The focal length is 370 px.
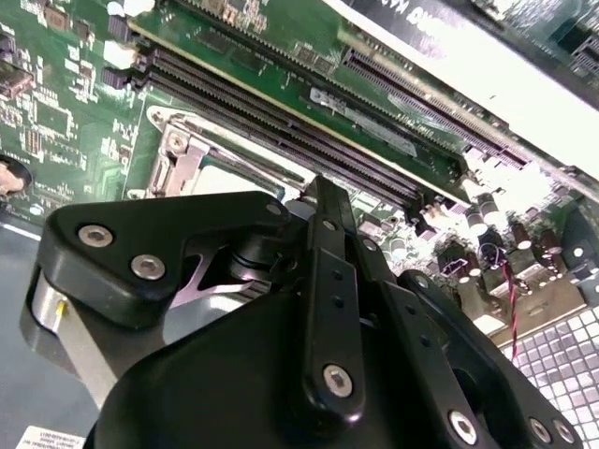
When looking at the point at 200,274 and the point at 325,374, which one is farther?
the point at 200,274

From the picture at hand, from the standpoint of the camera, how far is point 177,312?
249mm

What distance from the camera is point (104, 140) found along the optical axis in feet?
0.597

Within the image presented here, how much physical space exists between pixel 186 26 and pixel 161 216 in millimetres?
76

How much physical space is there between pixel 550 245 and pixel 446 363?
139 mm

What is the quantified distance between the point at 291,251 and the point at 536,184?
0.130 metres

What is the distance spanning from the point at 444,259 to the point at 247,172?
118 mm

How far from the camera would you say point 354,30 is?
7.3 centimetres

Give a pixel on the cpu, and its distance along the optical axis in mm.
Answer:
[229, 178], 179 mm

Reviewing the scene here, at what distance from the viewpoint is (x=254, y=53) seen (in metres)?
0.137

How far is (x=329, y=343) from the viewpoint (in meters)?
0.071

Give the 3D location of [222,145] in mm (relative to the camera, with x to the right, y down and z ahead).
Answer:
(-36, -36, 175)

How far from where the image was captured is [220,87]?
0.151 meters

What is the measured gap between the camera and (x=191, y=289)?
0.326 ft

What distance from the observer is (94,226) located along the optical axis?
76mm

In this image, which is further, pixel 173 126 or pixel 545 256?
pixel 545 256

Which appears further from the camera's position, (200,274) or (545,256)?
(545,256)

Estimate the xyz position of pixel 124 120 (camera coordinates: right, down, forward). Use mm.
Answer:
(-82, -47, 172)
